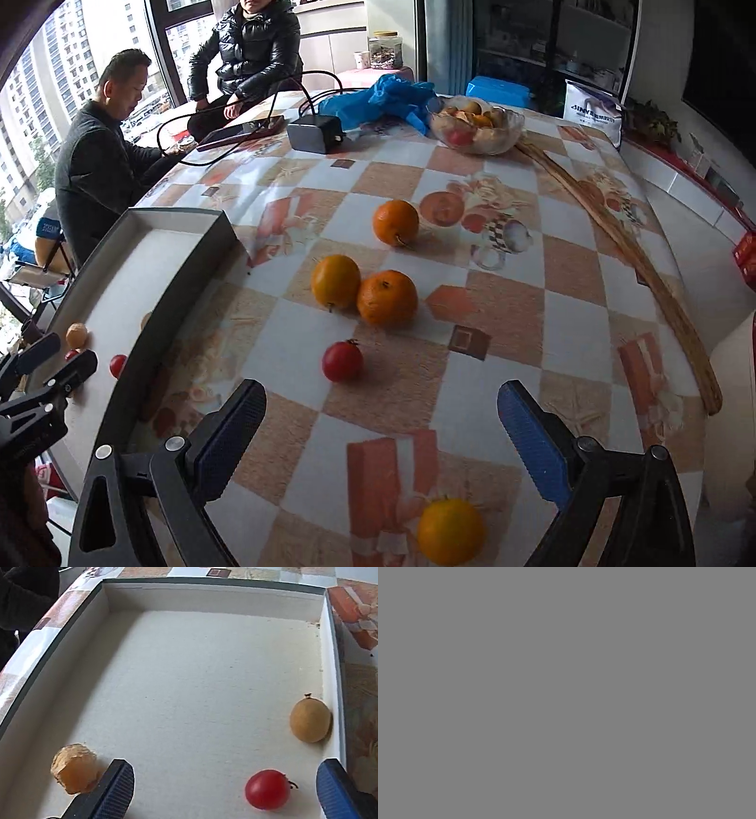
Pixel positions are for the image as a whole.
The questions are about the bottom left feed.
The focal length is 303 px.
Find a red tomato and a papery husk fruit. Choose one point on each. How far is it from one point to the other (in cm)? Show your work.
Red tomato: at (267, 789), depth ≈ 14.6 cm
Papery husk fruit: at (75, 769), depth ≈ 15.5 cm
Offset in the image plane ≈ 10.8 cm
Depth offset = 15.5 - 14.6 = 0.9 cm
Total distance = sqrt(offset in the image plane^2 + depth offset^2) = sqrt(10.8^2 + 0.9^2) = 10.8 cm
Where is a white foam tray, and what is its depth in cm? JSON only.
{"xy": [333, 665], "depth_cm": 18.5}
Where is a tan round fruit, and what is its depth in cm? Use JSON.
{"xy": [311, 719], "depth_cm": 16.8}
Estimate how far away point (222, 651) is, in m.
0.237
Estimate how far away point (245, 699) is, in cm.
20.7
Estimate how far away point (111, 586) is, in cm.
26.3
